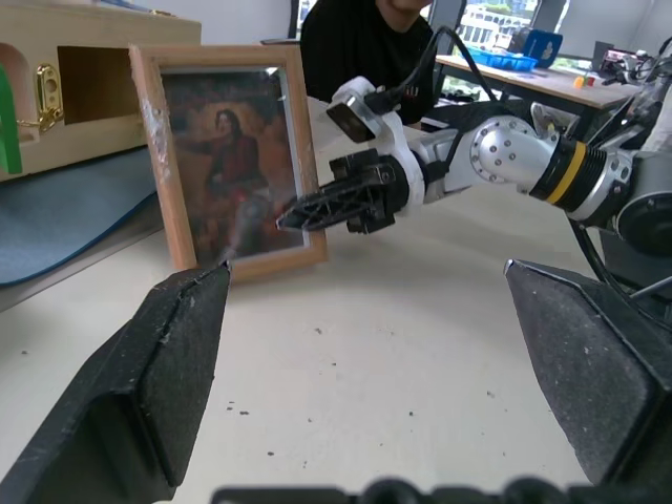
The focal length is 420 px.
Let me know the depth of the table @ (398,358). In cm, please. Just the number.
30.0

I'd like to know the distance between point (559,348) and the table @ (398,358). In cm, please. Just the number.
22.7

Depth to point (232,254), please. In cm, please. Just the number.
33.0

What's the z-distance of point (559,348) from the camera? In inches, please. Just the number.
3.2

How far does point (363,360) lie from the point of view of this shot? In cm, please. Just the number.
29.5

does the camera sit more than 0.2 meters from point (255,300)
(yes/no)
yes

